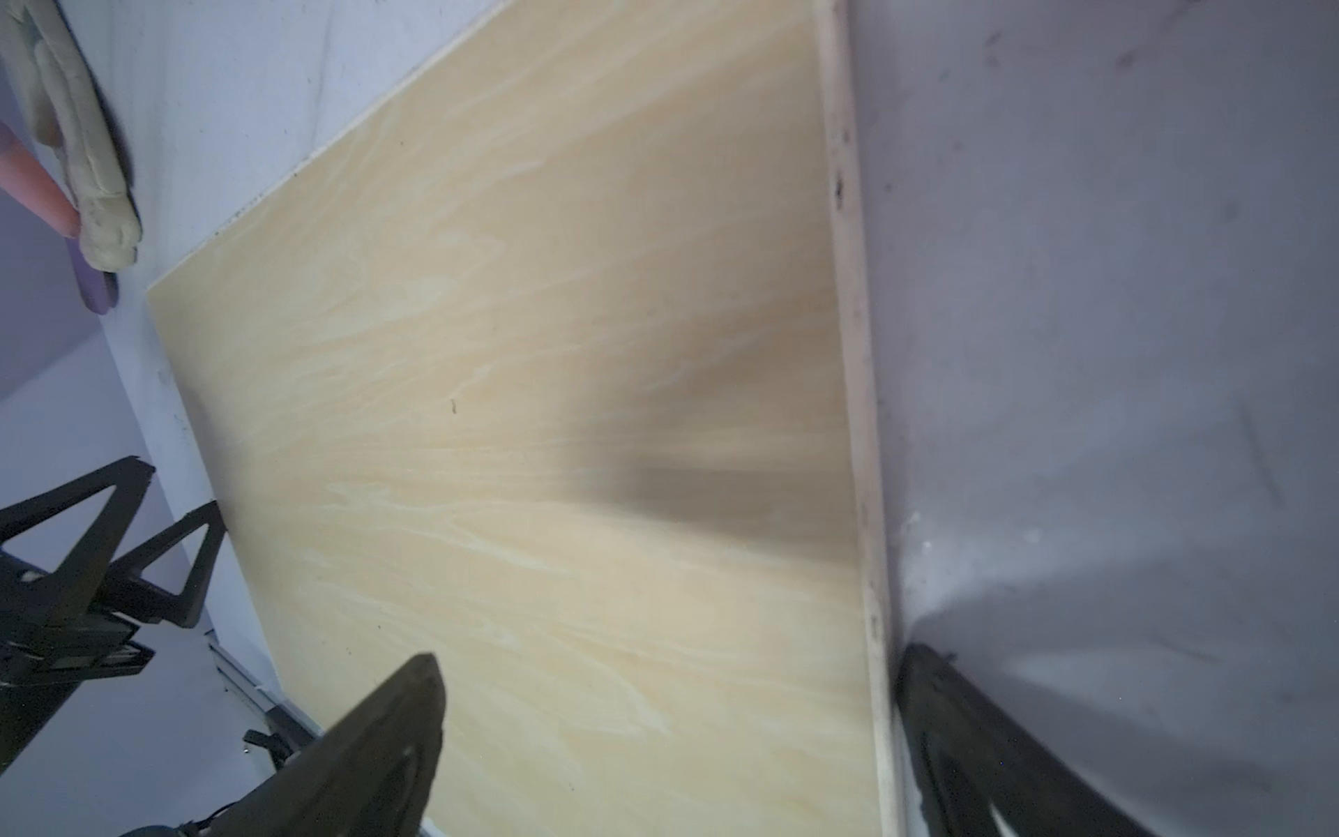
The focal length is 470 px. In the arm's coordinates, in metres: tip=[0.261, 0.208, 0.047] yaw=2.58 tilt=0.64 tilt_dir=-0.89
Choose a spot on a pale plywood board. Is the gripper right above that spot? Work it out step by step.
Pale plywood board: at (504, 344)
Spot straight below the gripper: (720, 610)
Offset right in the picture ≈ -0.064 m
Offset up in the picture ≈ 0.055 m
Picture right, in the arm's axes = (cos(yaw), sin(yaw)) = (cos(2.58), sin(2.58)) = (-0.846, 0.533)
Picture up, in the arm's axes = (-sin(yaw), cos(yaw)) = (-0.533, -0.846)
Move = offset right * picture right + offset up * picture up = -0.064 * (-0.846, 0.533) + 0.055 * (-0.533, -0.846) = (0.025, -0.081) m
Target = tip + move = (0.261, 0.208) + (0.025, -0.081) = (0.286, 0.127) m
Distance to move = sqrt(0.025^2 + (-0.081)^2) = 0.085 m
Lined up (within 0.02 m)? 0.085 >= 0.02, so no
